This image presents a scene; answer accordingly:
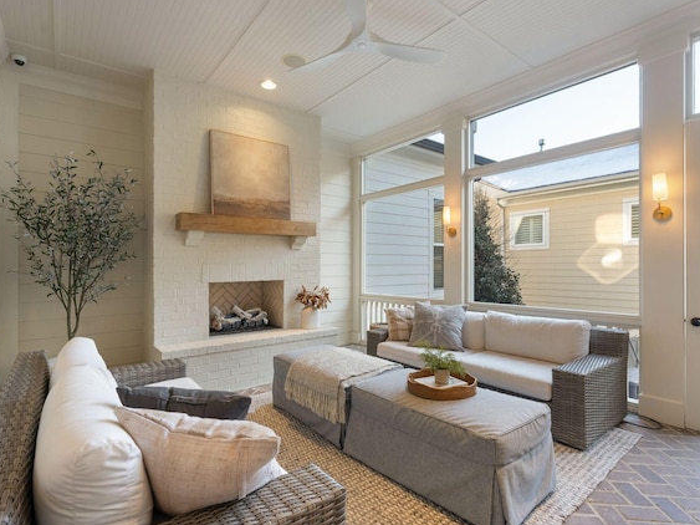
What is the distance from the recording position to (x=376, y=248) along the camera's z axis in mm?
6192

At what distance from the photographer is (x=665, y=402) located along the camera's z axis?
10.5 feet

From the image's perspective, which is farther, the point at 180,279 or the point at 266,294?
the point at 266,294

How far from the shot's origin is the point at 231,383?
4137mm

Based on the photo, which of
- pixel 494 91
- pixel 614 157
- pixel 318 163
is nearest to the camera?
pixel 614 157

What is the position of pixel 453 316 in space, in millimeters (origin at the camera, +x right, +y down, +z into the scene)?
(1075, 566, 4000)

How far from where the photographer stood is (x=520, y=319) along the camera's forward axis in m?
3.71

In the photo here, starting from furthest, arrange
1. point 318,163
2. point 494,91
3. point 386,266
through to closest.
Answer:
point 386,266, point 318,163, point 494,91

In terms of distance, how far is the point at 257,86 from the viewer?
14.2ft

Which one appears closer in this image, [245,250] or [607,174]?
[607,174]

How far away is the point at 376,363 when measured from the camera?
9.98 feet

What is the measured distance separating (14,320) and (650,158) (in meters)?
6.03

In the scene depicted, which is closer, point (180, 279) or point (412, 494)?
point (412, 494)

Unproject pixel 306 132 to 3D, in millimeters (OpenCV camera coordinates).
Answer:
(-590, -1746, 5089)

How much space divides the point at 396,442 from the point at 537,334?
1.87 m

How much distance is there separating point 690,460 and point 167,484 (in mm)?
3300

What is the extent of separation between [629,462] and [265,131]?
471 centimetres

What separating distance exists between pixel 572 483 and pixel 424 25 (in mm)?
3561

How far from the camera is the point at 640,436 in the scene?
3.00m

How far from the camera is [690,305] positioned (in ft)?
10.2

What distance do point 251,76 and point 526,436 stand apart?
4.10 m

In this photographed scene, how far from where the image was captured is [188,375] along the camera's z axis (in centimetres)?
391

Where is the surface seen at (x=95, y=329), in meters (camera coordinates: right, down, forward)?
(-2.78, 0.73, 4.09)
